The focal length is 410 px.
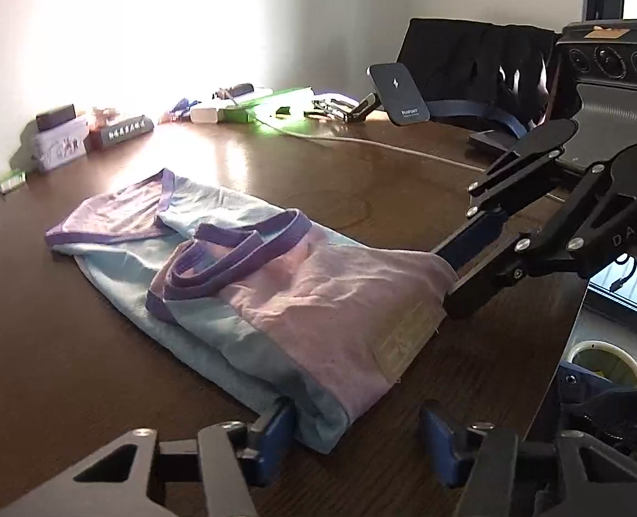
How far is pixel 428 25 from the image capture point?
0.924 meters

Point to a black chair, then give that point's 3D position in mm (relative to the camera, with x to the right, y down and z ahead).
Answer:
[470,65], at (345, -472, 851)

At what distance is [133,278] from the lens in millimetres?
245

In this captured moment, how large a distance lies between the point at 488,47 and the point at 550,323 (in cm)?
86.0

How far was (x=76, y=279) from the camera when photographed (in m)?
0.272

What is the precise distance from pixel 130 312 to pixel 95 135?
1.763 feet

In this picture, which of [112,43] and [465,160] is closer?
[465,160]

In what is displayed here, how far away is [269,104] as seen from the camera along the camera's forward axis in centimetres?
64.6

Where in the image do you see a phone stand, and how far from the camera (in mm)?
[397,93], 476 mm

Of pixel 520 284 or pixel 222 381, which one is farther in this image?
pixel 520 284

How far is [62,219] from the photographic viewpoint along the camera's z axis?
375 mm

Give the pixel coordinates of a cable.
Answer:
[404,150]

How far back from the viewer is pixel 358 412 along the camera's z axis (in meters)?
0.147

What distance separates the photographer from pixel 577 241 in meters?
0.142

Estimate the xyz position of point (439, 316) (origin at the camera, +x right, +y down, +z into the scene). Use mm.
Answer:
(61, 29, 197)

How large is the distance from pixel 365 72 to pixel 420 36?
0.274m

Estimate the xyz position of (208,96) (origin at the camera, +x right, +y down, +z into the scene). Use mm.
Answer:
(-204, -301, 693)

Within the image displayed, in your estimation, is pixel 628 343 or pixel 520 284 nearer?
pixel 520 284

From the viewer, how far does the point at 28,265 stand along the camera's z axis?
30.0 cm

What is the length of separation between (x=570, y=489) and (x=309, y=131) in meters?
0.542

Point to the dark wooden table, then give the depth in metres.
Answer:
(31, 376), 0.189 metres
